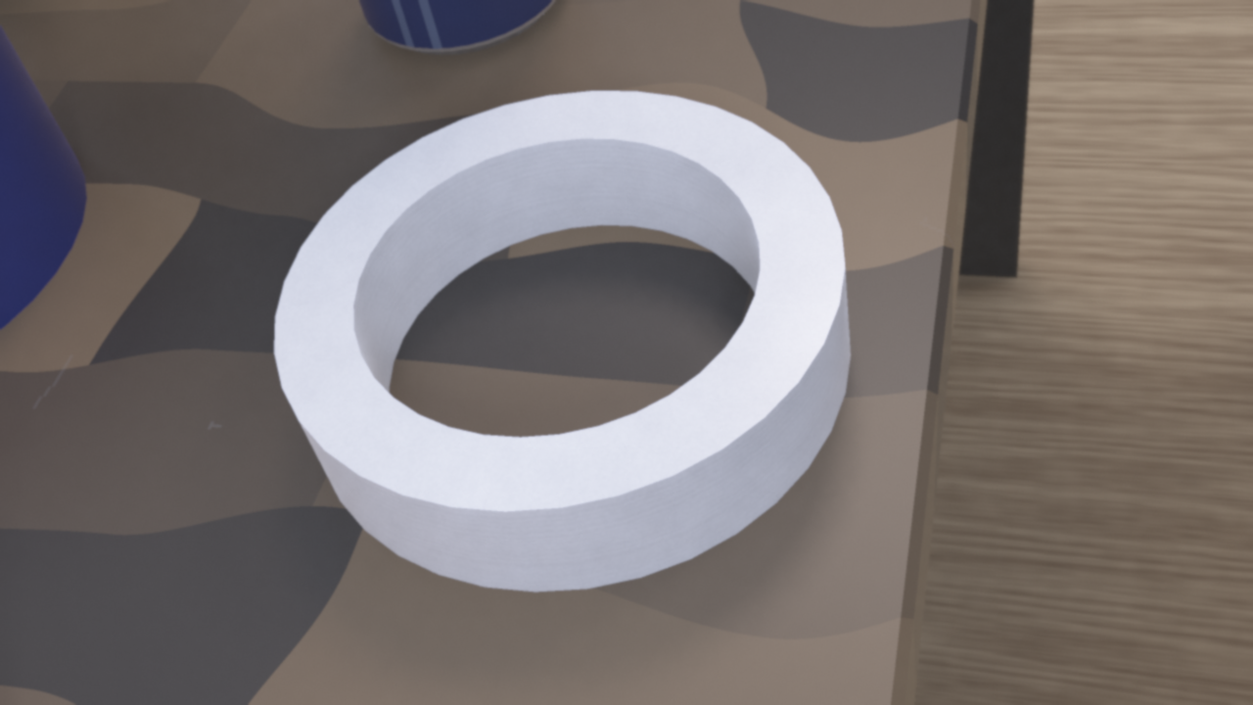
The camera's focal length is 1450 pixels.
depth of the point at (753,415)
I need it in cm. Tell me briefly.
Estimated at 23.8 centimetres.
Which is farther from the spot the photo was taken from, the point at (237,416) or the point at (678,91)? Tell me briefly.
The point at (678,91) is more distant.
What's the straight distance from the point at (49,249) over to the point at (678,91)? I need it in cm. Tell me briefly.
Best guess: 14.6 centimetres.
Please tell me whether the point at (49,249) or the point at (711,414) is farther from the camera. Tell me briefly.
Farther: the point at (49,249)
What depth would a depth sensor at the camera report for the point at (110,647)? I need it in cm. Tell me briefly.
25.7 centimetres or so.
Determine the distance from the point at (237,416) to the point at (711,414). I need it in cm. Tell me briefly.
Approximately 10.4 centimetres.
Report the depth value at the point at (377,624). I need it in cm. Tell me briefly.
Looks like 25.1 centimetres.
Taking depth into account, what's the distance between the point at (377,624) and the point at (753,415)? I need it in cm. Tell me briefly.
Around 7.5 centimetres, point to point.
